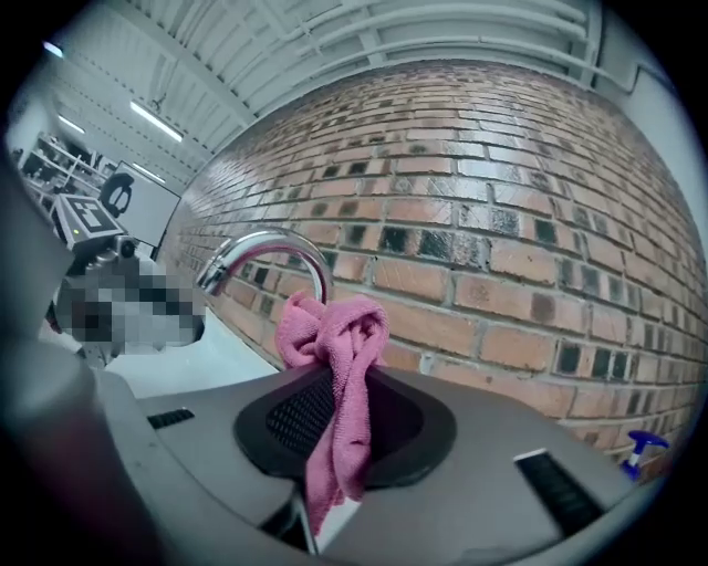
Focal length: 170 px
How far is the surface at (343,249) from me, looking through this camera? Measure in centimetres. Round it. 30 centimetres
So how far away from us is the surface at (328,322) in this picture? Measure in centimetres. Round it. 11 centimetres
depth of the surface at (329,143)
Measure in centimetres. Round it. 44 centimetres
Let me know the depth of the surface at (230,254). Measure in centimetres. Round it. 11 centimetres
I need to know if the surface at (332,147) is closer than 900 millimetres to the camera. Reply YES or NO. YES
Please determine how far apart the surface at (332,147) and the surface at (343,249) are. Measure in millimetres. 365 millimetres
